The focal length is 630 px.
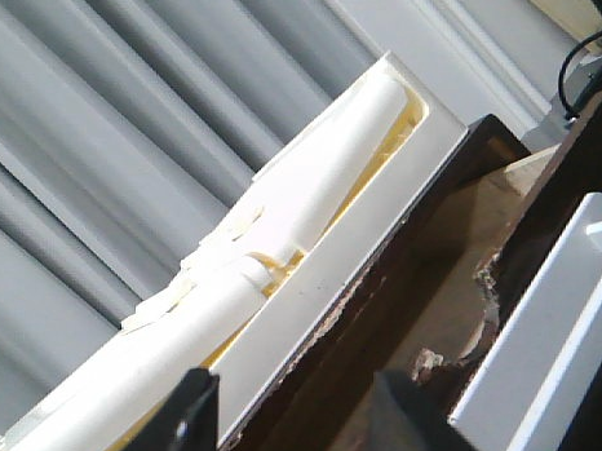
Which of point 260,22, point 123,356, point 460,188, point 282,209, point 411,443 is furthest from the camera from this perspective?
point 260,22

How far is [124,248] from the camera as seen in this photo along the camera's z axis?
0.832 meters

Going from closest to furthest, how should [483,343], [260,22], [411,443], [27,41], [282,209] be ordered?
[411,443]
[483,343]
[282,209]
[27,41]
[260,22]

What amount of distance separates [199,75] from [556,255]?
0.750 metres

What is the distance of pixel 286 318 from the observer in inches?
12.67

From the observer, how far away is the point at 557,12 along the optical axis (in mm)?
1131

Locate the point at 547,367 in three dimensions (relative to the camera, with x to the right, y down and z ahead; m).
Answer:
(0.101, 0.059, 0.264)

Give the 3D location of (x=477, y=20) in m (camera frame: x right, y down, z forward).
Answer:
(0.306, -0.357, 1.121)

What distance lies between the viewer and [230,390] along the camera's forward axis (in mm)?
302

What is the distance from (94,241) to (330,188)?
526mm

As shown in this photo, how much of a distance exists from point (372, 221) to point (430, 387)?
12.9 cm

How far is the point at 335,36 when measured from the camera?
1.106 metres

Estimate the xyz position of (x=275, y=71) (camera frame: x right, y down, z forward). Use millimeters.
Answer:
(-41, -252, 1048)

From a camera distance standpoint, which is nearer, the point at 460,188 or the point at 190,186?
the point at 460,188

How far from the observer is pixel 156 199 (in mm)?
870

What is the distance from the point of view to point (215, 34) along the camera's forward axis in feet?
3.377

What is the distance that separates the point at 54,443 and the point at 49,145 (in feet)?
2.144

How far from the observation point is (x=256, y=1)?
108.2cm

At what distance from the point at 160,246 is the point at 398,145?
563mm

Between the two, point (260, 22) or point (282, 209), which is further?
point (260, 22)

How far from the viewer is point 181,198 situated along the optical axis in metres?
0.866

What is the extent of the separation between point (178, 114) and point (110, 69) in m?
0.109

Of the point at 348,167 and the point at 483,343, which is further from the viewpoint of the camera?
the point at 348,167
